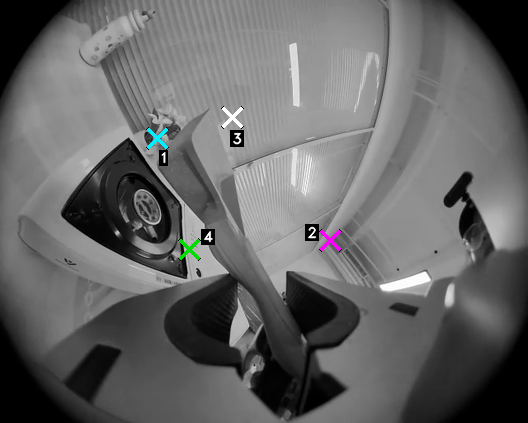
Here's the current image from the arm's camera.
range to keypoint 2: 140.3 inches
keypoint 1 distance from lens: 8.6 inches
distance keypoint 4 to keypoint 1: 11.0 inches
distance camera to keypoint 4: 10.1 inches
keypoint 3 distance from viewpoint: 16.5 inches
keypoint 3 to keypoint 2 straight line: 159.7 inches
